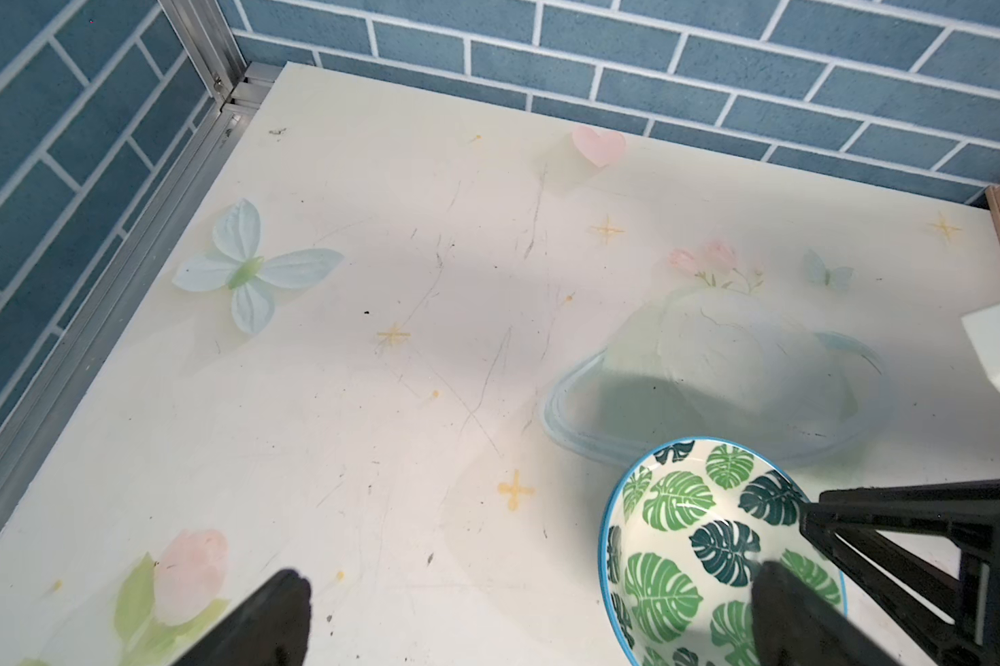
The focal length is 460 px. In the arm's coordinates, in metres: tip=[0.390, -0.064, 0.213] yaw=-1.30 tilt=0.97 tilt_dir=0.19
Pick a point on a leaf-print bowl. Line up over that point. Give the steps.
Leaf-print bowl: pixel (703, 517)
Where the gripper would land: (487, 568)
Gap right in the image ≈ 0.124 m
Gap up in the image ≈ 0.024 m
Image right, in the arm's axes = (cos(yaw), sin(yaw)) = (cos(-1.30), sin(-1.30)) = (0.267, -0.964)
Image up, in the arm's axes = (-sin(yaw), cos(yaw)) = (0.964, 0.267)
Move = gap right · image right + gap up · image up = 0.124 · (0.267, -0.964) + 0.024 · (0.964, 0.267) = (0.056, -0.113) m
New position = tip + move = (0.390, -0.064) + (0.056, -0.113) = (0.446, -0.177) m
Length of the move = √(0.056² + (-0.113)²) = 0.126 m
Lined up before the move (within 0.02 m)? 0.126 ≥ 0.02, so no
